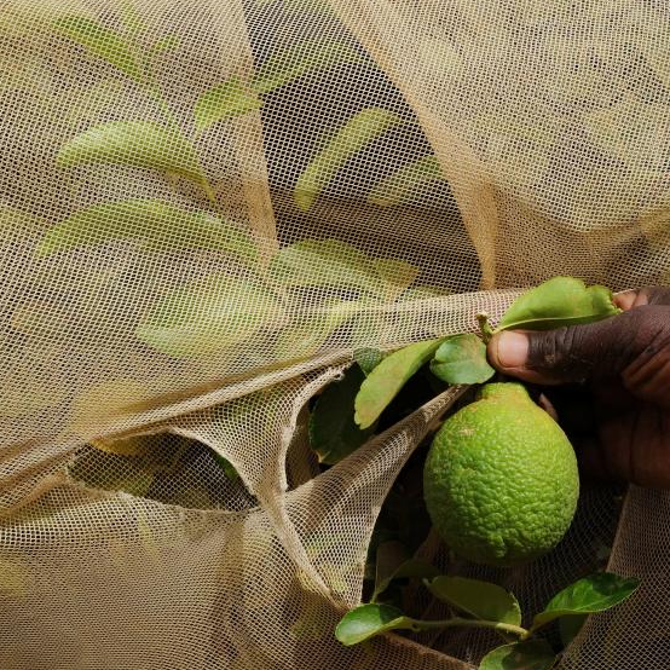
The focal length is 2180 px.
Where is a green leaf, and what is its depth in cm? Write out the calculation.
Pixel: (146, 230)
Edge pixels: (46, 230), (252, 238)
Size in pixels = sqrt((252 - 46)^2 + (238 - 230)^2) = 206 px
Physical size ≈ 8.1 cm
Distance from the camera = focal length * physical size / size in pixels = 2180 * 8.1 / 206 = 85.7 cm
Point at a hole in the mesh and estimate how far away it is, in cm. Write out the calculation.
Pixel: (416, 535)
Edge pixels: (300, 415), (572, 629)
Size in pixels = sqrt((572 - 300)^2 + (629 - 415)^2) = 346 px
Physical size ≈ 14.6 cm
Distance from the camera = focal length * physical size / size in pixels = 2180 * 14.6 / 346 = 92.0 cm
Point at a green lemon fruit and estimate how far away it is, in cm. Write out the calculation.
Pixel: (502, 479)
Edge pixels: (500, 382), (502, 564)
Size in pixels = sqrt((502 - 500)^2 + (564 - 382)^2) = 182 px
Physical size ≈ 7.2 cm
Distance from the camera = focal length * physical size / size in pixels = 2180 * 7.2 / 182 = 86.2 cm
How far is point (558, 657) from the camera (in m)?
0.92
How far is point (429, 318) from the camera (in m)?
0.89
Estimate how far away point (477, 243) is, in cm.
90.4
